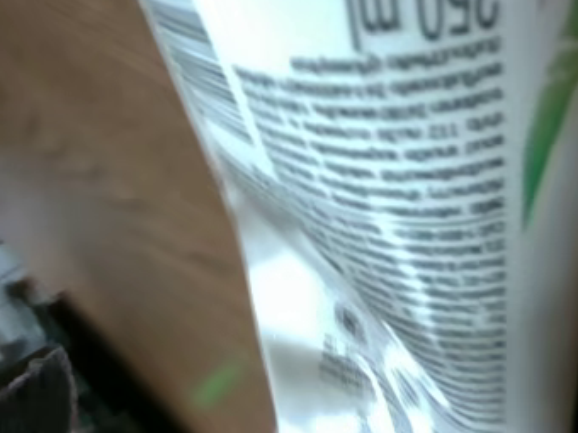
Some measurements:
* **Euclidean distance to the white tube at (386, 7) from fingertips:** 3 in.
